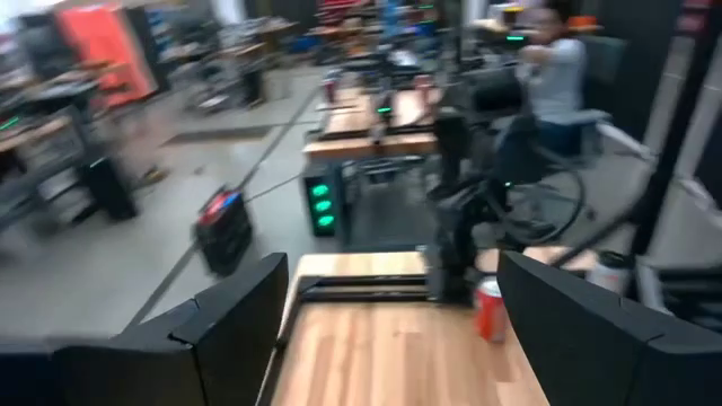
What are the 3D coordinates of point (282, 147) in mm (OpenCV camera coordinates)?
(-960, -702, 4350)

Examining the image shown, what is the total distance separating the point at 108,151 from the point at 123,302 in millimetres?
1587

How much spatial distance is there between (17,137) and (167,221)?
1249mm

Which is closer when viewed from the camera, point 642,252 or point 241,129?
point 642,252

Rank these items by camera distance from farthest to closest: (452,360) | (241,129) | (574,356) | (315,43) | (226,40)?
(315,43) > (226,40) > (241,129) > (452,360) > (574,356)

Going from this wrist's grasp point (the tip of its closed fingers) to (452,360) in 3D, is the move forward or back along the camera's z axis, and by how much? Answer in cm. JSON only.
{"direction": "forward", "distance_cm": 59.3}

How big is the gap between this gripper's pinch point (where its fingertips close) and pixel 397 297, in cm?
77.3

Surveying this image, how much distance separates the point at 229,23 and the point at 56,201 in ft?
12.253

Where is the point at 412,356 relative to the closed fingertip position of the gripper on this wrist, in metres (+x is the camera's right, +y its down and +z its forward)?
(0.087, 0.279, 0.610)

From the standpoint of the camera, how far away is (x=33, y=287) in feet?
8.238

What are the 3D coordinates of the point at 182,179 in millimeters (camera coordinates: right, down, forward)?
(-1935, -281, 3887)

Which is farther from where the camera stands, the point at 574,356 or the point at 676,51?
the point at 676,51

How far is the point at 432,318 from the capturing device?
31.47 inches

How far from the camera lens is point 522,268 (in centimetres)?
9.2

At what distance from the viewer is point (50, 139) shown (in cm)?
321.9

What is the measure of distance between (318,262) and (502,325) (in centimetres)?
49.7

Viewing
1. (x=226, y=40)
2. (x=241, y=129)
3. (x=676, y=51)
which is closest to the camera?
(x=676, y=51)

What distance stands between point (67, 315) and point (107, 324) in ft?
1.124

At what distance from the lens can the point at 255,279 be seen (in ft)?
0.279

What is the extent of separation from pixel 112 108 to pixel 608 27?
5.983 meters

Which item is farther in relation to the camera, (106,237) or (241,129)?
(241,129)

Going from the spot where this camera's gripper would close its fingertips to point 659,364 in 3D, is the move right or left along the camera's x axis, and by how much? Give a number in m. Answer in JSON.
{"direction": "right", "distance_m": 0.036}

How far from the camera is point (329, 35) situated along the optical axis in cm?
551.9

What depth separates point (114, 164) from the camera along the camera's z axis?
3094 mm

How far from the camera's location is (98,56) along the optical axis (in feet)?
15.566

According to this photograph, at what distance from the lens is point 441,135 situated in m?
0.698

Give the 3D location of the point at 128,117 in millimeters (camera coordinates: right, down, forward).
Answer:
(-3402, -1278, 5234)
